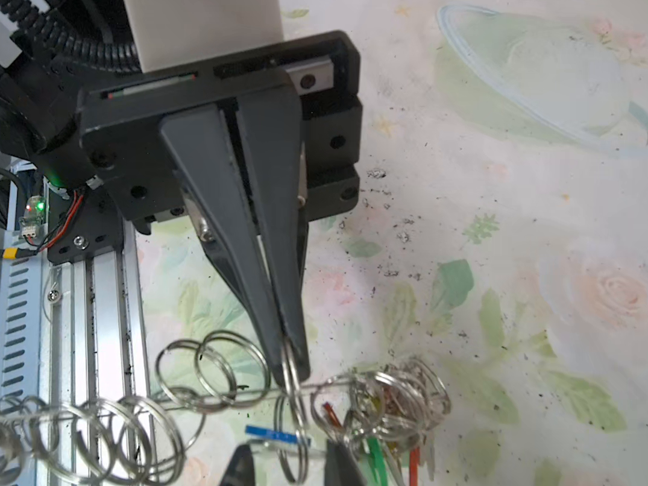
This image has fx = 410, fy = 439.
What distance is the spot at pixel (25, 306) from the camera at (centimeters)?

It's roughly 34.6 centimeters from the lens.

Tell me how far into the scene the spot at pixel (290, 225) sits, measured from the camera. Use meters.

Around 0.117 meters.

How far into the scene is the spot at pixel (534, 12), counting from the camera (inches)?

It's about 20.2 inches away.

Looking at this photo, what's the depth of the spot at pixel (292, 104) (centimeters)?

It's about 12.9 centimeters away.

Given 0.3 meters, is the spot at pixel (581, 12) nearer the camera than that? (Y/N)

N

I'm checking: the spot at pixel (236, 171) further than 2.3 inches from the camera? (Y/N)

Y

